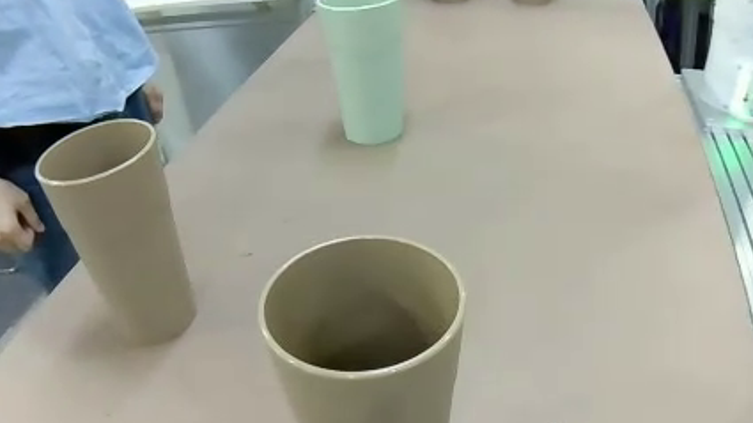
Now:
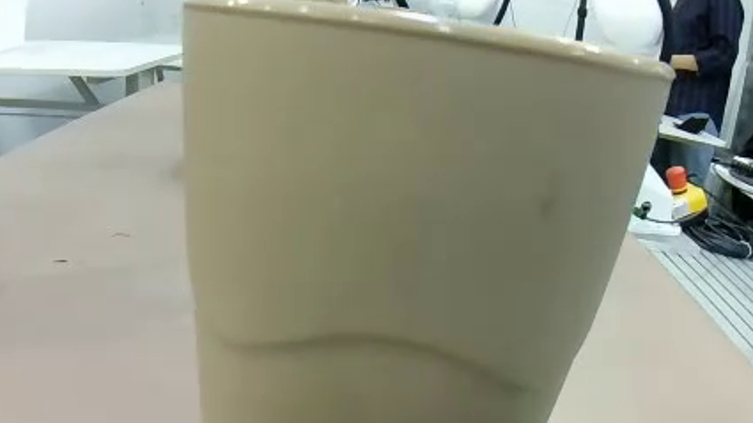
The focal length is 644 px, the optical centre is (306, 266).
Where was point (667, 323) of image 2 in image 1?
[697, 284]
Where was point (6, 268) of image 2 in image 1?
[208, 265]
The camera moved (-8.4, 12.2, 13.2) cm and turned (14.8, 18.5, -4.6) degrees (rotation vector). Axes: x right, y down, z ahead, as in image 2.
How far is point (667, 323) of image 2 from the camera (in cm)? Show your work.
In image 1: (697, 284)
Lens distortion: too large to triangulate
Depth by eye ≈ 37.1 cm
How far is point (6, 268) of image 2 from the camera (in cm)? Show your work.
In image 1: (208, 265)
Lens distortion: too large to triangulate
Depth by eye ≈ 35.6 cm
